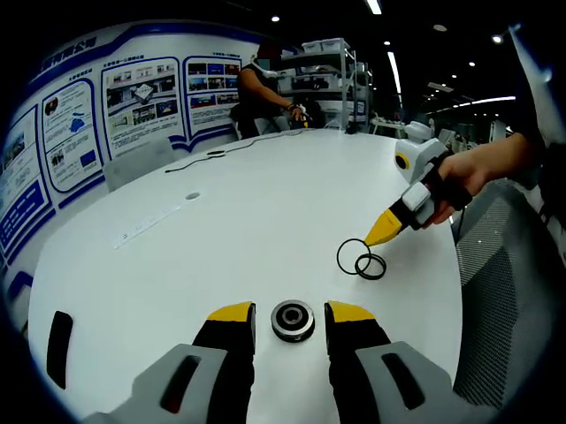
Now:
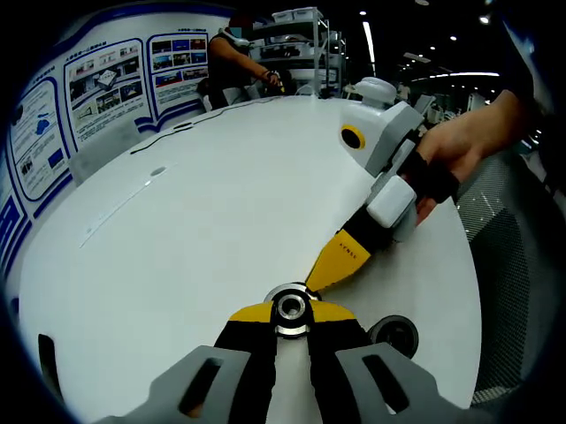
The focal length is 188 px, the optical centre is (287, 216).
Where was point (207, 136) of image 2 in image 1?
[239, 167]
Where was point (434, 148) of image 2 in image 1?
moved
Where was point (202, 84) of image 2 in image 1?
[235, 110]
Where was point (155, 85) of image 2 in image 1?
[190, 105]
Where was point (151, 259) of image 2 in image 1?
[186, 269]
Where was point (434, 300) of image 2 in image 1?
[416, 326]
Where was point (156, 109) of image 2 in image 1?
[190, 130]
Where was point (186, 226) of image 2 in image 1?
[218, 247]
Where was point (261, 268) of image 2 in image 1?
[276, 287]
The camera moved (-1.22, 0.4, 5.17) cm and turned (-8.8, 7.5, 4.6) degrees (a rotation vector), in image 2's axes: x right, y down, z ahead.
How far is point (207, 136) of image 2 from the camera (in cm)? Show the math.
Match in image 1: (239, 167)
Lens distortion: too large to triangulate
Depth ≈ 52.1 cm
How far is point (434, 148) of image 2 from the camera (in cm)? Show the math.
Match in image 1: it moved, so can't triangulate
Depth ≈ 11.0 cm
